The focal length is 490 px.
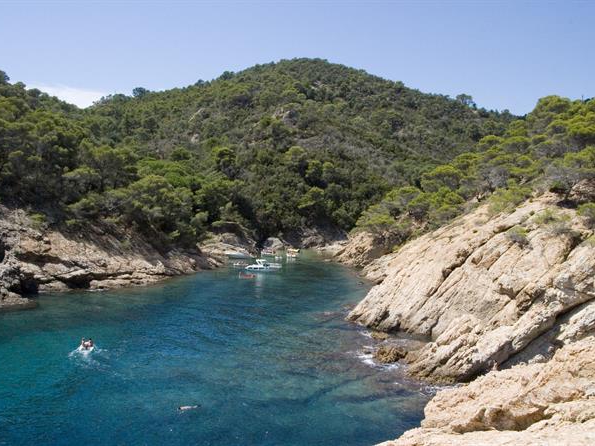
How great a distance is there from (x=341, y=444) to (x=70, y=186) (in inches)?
2201

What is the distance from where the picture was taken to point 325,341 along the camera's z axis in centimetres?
3969

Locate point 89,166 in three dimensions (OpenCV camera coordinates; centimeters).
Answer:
(-3038, -825, 7186)

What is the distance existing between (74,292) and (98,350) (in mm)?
21806

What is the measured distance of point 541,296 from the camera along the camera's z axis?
109 feet

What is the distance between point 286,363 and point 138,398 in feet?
34.3

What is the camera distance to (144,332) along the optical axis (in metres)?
41.7

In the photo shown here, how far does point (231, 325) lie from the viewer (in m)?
44.6

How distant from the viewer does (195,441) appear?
76.6 ft

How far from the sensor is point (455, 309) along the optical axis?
3973cm

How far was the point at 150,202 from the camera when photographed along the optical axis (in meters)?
74.2

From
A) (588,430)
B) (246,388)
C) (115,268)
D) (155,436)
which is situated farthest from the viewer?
(115,268)

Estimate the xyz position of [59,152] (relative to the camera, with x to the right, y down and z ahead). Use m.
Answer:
(-31.45, -9.31, 64.97)

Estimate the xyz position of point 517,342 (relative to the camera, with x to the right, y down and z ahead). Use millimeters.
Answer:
(13380, 7272, 30273)

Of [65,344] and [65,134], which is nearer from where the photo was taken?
[65,344]

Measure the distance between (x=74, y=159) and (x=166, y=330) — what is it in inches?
1477

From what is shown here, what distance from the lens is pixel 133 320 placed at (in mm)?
45335

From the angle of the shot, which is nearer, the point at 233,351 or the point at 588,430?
the point at 588,430

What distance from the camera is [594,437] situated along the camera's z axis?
1153cm

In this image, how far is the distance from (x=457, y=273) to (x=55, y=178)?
51621mm

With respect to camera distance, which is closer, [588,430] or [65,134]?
[588,430]

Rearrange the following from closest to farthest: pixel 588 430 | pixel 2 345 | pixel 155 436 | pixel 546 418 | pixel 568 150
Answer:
pixel 588 430, pixel 546 418, pixel 155 436, pixel 2 345, pixel 568 150

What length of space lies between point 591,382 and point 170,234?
6739 cm
